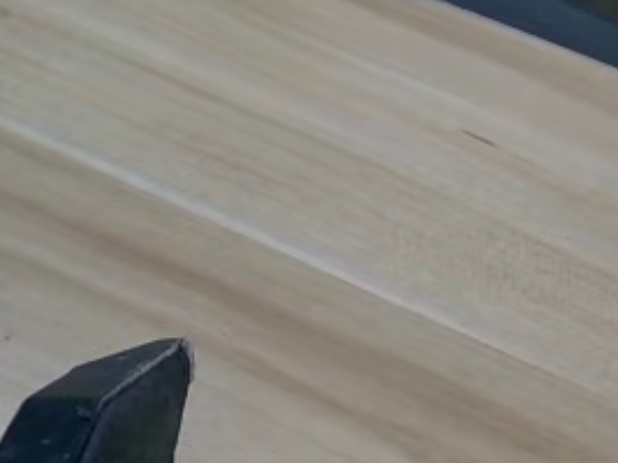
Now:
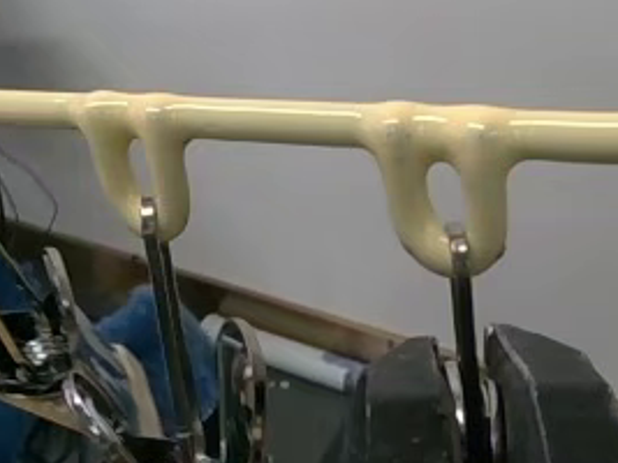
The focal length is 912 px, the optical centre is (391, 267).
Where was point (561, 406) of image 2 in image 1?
on the gripper
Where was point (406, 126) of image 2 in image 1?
moved
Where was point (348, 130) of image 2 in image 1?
moved
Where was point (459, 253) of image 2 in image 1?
moved
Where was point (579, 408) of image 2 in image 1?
on the gripper
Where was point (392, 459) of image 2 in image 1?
on the gripper
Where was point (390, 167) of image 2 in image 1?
out of view
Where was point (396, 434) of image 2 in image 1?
on the gripper
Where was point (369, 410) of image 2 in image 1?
on the gripper
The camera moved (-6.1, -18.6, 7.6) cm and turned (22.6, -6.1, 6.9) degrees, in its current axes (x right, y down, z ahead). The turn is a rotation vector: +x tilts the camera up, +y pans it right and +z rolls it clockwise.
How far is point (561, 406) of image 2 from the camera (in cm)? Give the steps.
Match in image 1: it moves with the camera, so can't triangulate
Depth ~ 7.8 cm
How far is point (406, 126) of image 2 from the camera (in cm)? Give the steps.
Match in image 1: it moved, so can't triangulate
Depth ~ 9.8 cm
